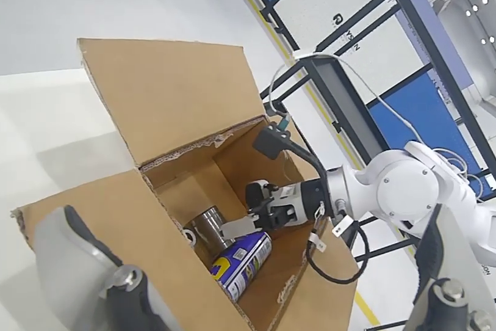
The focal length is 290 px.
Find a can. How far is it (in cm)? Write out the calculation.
Location: (234, 270)
Opposite edges: (225, 250), (257, 272)
Span in pixels = √((257 - 225)² + (272 - 250)²) = 39 px
Real span ≈ 6.4 cm
Depth = focal length · real span / span in pixels = 290 · 6.4 / 39 = 47.6 cm
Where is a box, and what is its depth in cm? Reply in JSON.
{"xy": [185, 109], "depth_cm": 34.9}
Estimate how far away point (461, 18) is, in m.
5.11
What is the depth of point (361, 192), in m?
0.37
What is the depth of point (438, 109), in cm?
280.1
